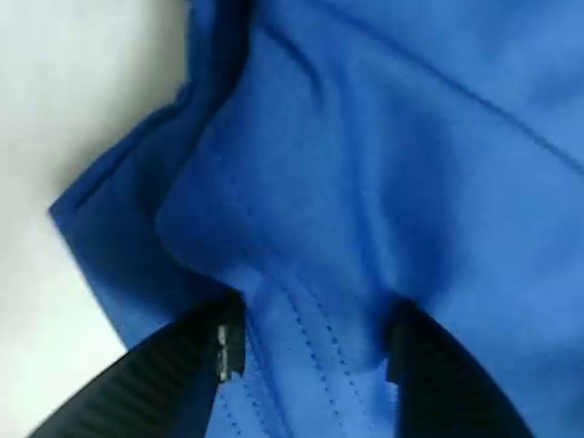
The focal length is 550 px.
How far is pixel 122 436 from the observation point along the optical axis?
85 mm

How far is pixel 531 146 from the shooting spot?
0.113 m

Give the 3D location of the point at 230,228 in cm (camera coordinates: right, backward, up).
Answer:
(-1.3, -11.2, -0.2)

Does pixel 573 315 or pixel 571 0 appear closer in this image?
pixel 571 0

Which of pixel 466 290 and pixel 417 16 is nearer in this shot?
pixel 417 16

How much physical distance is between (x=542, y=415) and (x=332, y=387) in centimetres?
5.4

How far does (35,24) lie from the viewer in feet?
0.327

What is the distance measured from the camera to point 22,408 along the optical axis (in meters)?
0.130

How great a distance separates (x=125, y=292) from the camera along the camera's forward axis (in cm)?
11.8

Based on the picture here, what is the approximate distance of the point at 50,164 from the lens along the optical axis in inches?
4.29

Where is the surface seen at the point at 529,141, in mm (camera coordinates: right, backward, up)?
(48, -113, 15)

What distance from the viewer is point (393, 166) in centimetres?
11.2

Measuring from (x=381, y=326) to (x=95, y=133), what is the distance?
7.3 centimetres

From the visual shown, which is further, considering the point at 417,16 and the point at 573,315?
the point at 573,315

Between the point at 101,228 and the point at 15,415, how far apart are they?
0.057 m

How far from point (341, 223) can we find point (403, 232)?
0.57 inches

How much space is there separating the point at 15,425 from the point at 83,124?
79mm

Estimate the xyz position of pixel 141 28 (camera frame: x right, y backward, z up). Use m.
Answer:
(-0.027, -0.100, 0.035)

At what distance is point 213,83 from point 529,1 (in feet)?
0.195

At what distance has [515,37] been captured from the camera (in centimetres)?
10.4

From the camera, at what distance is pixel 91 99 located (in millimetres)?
105
